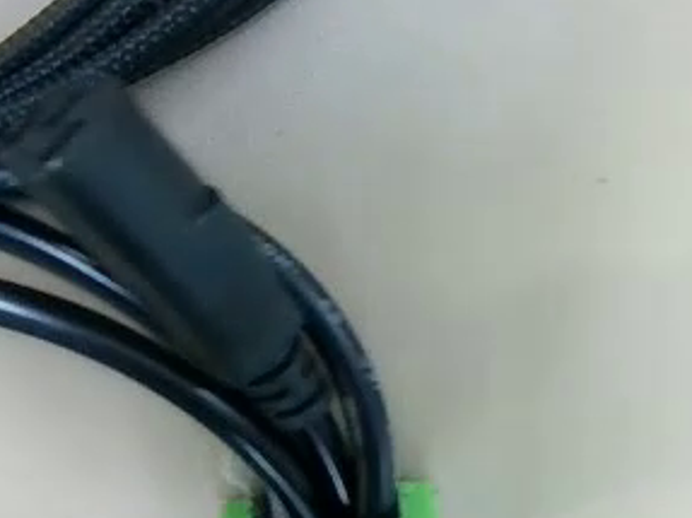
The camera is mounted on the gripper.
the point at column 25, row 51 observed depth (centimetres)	11.1
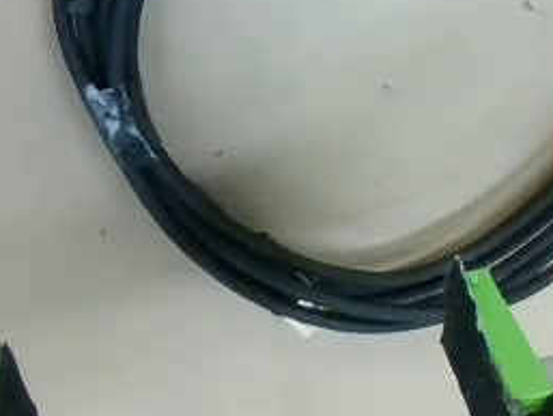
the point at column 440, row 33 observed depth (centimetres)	19.0
